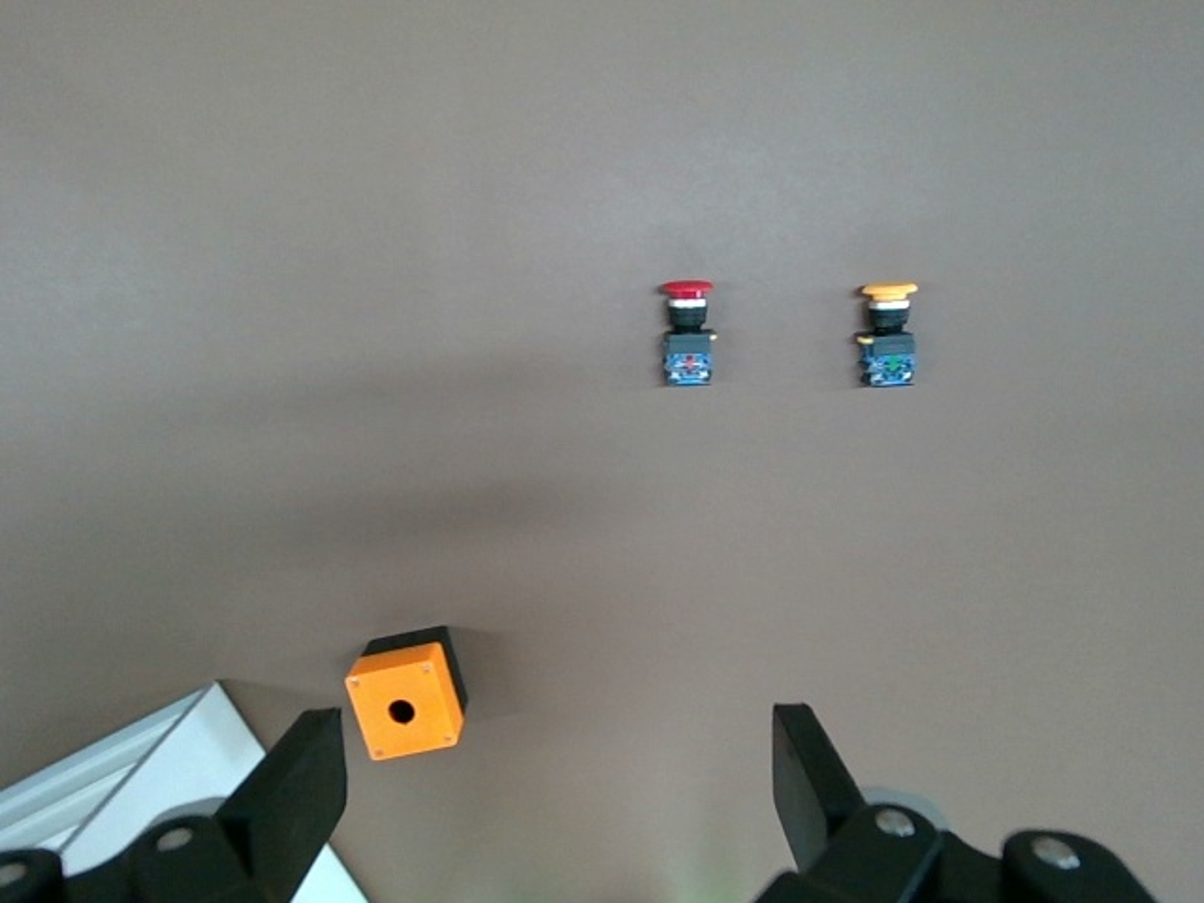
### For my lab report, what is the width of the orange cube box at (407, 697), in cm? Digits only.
8.4

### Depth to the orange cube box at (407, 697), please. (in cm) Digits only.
57.4

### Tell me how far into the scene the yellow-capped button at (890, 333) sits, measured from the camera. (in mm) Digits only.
548

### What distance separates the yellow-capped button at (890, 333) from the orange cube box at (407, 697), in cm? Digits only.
46.8

